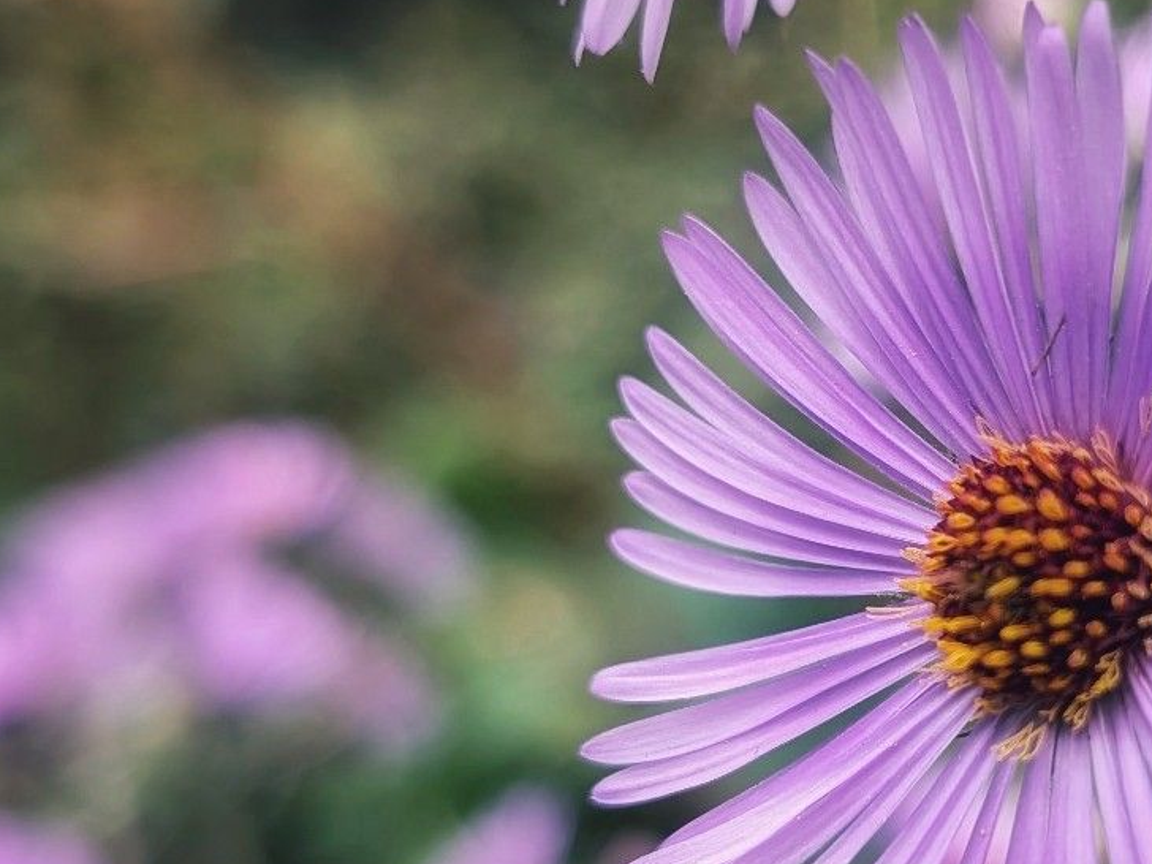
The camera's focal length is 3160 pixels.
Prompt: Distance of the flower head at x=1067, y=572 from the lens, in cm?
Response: Maybe 11.9cm.

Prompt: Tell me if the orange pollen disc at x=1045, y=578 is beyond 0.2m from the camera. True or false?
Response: false

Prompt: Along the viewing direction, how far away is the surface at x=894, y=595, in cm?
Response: 12.2cm from the camera.

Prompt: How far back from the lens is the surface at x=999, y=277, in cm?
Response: Maybe 11.4cm.

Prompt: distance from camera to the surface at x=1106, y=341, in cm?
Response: Approximately 11.5cm.

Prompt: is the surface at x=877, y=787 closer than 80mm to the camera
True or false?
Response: false

